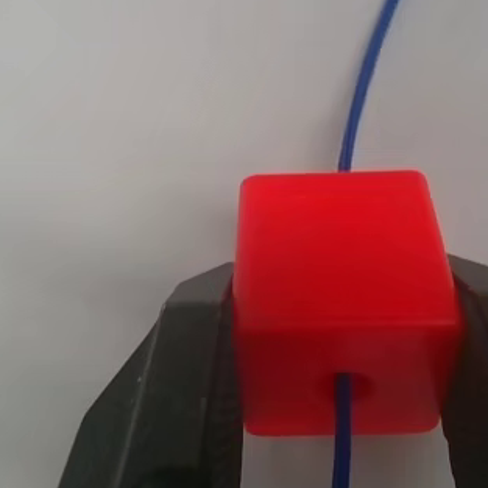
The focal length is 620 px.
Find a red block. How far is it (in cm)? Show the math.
Position in the image: (340, 284)
Edge pixels: (234, 305), (456, 300)
Span in pixels = sqrt((456 - 234)**2 + (305 - 300)**2) = 222 px
Real span ~ 2.8 cm
Distance from the camera = focal length * real span / span in pixels = 620 * 2.8 / 222 = 7.8 cm
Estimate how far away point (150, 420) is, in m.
0.062
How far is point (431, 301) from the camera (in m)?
0.077
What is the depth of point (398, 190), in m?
0.091
